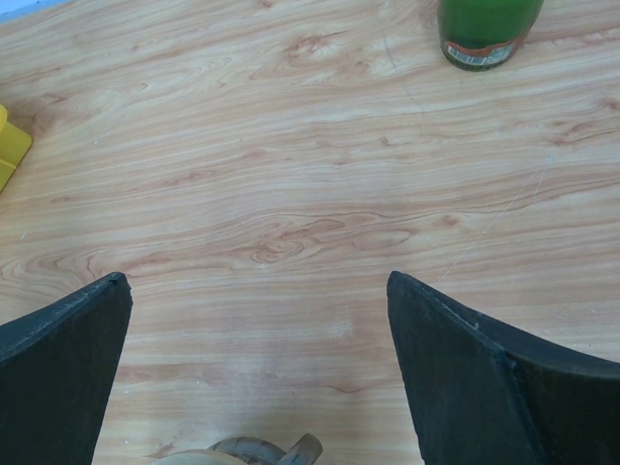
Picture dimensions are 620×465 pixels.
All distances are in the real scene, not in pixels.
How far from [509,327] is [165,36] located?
462 millimetres

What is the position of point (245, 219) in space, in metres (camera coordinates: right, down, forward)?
(-0.057, -0.011, 0.378)

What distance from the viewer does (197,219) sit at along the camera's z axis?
387mm

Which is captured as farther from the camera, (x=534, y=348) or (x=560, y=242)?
(x=560, y=242)

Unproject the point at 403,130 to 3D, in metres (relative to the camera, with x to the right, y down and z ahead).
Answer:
(0.075, -0.084, 0.368)

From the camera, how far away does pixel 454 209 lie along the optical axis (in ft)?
1.130

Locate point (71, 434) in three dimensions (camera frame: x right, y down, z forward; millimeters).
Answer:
(-58, 49, 99)

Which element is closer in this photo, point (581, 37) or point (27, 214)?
point (581, 37)

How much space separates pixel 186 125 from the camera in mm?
414

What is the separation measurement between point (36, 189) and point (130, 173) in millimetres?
118

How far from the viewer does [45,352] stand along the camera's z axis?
0.086m

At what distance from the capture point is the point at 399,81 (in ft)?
1.244

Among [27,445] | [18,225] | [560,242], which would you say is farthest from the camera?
[18,225]

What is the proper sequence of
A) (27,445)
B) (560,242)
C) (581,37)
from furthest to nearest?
1. (581,37)
2. (560,242)
3. (27,445)

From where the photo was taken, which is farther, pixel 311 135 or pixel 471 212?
pixel 311 135

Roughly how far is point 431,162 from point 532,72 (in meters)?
0.104

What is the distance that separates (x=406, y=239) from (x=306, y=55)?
0.195m

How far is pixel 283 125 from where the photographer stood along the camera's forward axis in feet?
1.285

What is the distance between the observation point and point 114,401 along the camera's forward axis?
361mm

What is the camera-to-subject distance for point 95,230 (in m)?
0.407

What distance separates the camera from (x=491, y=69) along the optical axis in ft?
1.198

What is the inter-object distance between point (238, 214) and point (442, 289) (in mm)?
177

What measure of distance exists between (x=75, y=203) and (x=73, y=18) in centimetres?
23.9
